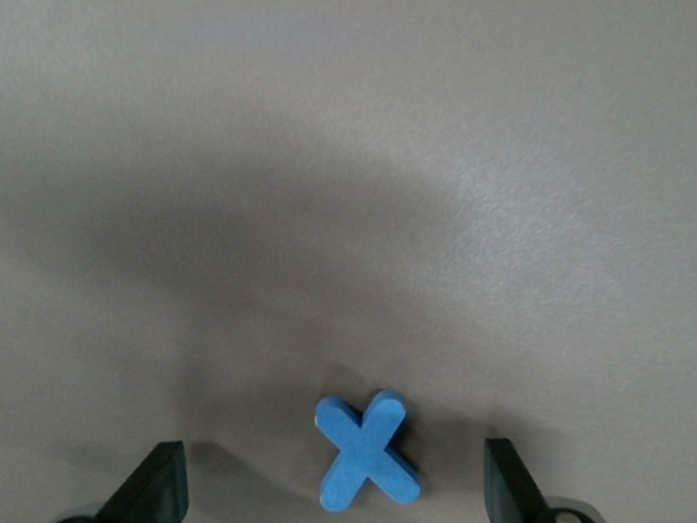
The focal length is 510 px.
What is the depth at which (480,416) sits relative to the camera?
147 mm

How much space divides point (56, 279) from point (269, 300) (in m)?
0.061

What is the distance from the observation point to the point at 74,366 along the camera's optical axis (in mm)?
150

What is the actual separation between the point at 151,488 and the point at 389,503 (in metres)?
0.068

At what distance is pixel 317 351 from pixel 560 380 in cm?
7.1

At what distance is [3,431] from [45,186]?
7.3 cm

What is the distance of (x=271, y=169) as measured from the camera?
5.62 inches

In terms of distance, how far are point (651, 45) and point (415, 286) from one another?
0.306 feet

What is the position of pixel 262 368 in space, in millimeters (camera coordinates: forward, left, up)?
(149, 25, -31)

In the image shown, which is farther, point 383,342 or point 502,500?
point 383,342

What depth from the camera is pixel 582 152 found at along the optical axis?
0.139m

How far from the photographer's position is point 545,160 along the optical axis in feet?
0.458

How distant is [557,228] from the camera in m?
0.141

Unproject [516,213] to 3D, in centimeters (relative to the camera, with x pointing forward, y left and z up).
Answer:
(14.1, -4.8, 1.4)

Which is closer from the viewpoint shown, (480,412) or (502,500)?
(502,500)

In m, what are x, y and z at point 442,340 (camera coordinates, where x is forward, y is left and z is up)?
(0.146, -0.027, -0.023)

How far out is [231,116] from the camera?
141 mm

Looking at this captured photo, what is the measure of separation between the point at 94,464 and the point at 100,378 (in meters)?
0.027

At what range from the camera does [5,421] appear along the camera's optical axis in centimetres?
15.2

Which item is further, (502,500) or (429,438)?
(429,438)

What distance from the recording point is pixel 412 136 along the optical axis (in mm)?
140
